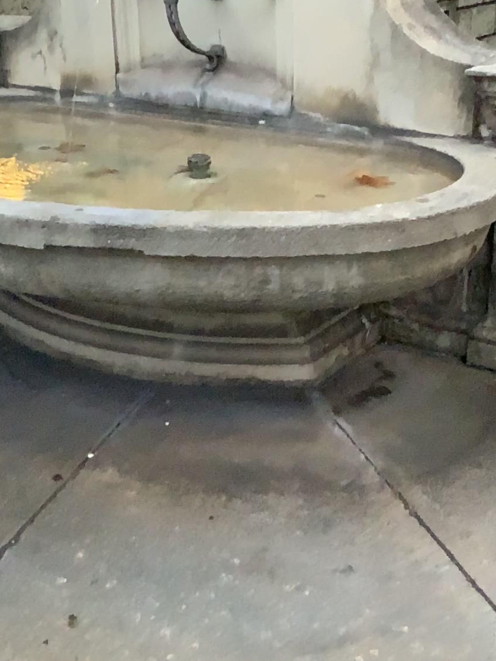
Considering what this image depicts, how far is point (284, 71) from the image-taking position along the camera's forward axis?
11.6 feet

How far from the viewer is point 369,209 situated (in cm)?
248

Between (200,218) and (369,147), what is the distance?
1.16m

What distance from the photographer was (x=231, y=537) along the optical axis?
8.21 ft

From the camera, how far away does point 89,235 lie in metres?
2.51

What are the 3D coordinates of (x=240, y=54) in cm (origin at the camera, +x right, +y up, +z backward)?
(-3, 111, -372)

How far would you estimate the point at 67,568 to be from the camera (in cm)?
240

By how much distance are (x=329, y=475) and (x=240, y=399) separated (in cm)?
52

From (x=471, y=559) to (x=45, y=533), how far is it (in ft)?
3.60

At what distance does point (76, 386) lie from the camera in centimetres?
327

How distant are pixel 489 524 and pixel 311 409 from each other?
2.52 feet

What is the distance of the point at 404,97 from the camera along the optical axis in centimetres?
326

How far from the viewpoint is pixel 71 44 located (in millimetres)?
4114

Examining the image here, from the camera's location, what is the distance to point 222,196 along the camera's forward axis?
10.1 feet

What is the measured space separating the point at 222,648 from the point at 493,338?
163cm

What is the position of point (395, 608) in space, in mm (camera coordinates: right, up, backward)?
(344, -644, -2247)

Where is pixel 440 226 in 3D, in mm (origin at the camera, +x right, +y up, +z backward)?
(528, 284, -2562)

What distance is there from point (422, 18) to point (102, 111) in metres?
1.55
